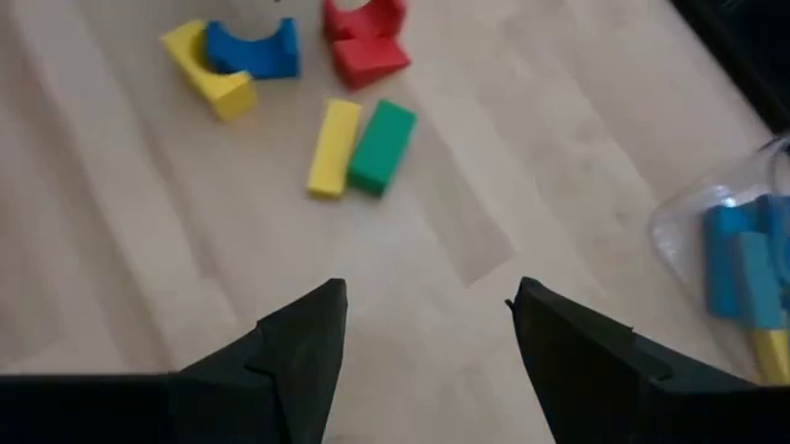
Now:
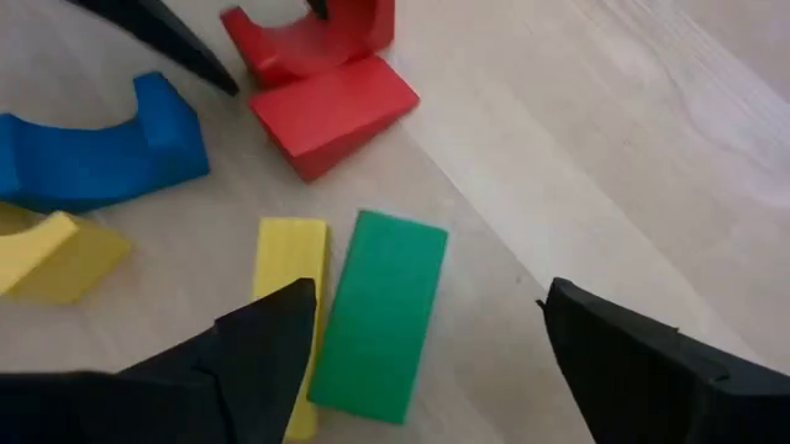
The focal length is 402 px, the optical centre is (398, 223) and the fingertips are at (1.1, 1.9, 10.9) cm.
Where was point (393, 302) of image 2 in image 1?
[388, 140]
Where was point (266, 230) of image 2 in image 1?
[331, 106]
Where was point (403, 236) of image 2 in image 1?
[397, 114]
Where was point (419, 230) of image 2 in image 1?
[404, 113]
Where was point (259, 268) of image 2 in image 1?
[325, 126]
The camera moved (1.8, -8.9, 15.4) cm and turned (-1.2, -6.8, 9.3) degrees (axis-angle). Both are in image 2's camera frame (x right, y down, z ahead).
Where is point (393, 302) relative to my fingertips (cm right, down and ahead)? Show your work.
Same point in image 1: (388, 140)
Lens distortion: small
Without the rotation = (388, 140) rotated by (1.2, 6.8, -9.3) degrees = (422, 130)
Disparity in y = 130 − 302 = -172 px
Pixels from centre = 130 − 223 = -93 px
Depth = (focal length × move down − pixels from centre × move ahead) ÷ disparity = (402 × (-8.9) − (-93) × 15.4) ÷ (-172) = (-3577.8 − (-1432.2)) ÷ (-172) = -2145.6 ÷ (-172) = 12.5 cm
Right of the camera = (x − centre x) × depth ÷ focal length = (393 − 398) × 12.5 ÷ 402 = -0.2 cm
Down from the camera = (y − centre y) × depth ÷ focal length = (302 − 223) × 12.5 ÷ 402 = 2.5 cm
From the fingertips = (right, down, depth) − fingertips = (-0.2, 2.5, 12.5) − (1.1, 1.9, 10.9) = (-1.3, 0.6, 1.6) cm
Is that point where the fingertips would close? maybe
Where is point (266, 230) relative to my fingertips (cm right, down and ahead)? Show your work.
Same point in image 1: (331, 106)
Lens distortion: small
Without the rotation = (331, 106) rotated by (1.2, 6.8, -9.3) degrees = (360, 107)
Disparity in y = 107 − 230 = -123 px
Pixels from centre = 107 − 223 = -116 px
Depth = (focal length × move down − pixels from centre × move ahead) ÷ disparity = (402 × (-8.9) − (-116) × 15.4) ÷ (-123) = (-3577.8 − (-1786.4)) ÷ (-123) = -1791.4 ÷ (-123) = 14.6 cm
Right of the camera = (x − centre x) × depth ÷ focal length = (266 − 398) × 14.6 ÷ 402 = -4.8 cm
Down from the camera = (y − centre y) × depth ÷ focal length = (230 − 223) × 14.6 ÷ 402 = 0.3 cm
From the fingertips = (right, down, depth) − fingertips = (-4.8, 0.3, 14.6) − (1.1, 1.9, 10.9) = (-5.9, -1.6, 3.7) cm
Is that point where the fingertips would close? no
